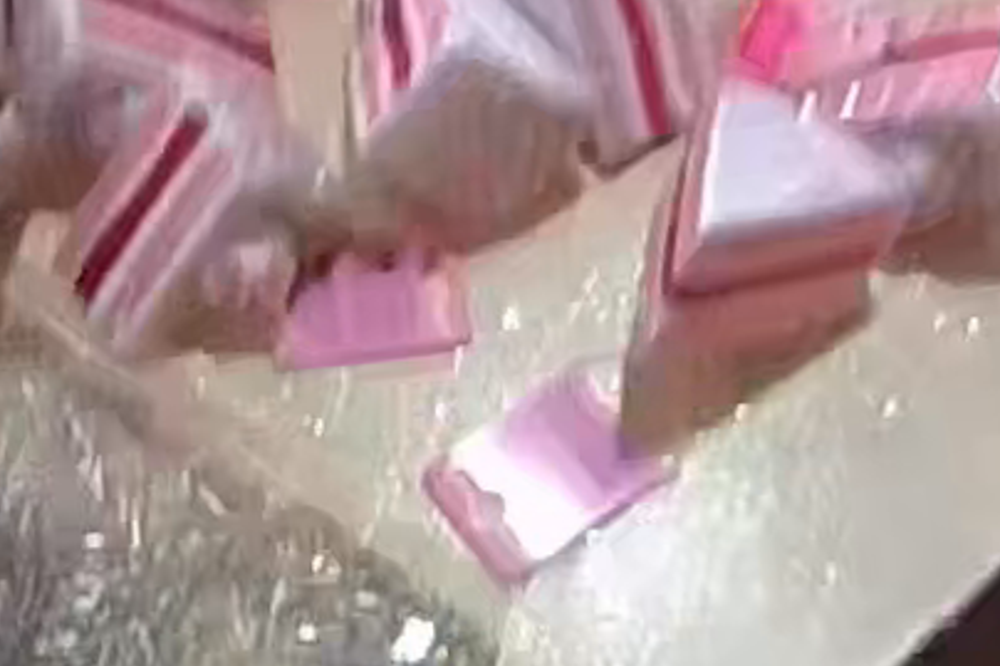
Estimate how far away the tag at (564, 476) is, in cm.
51.7
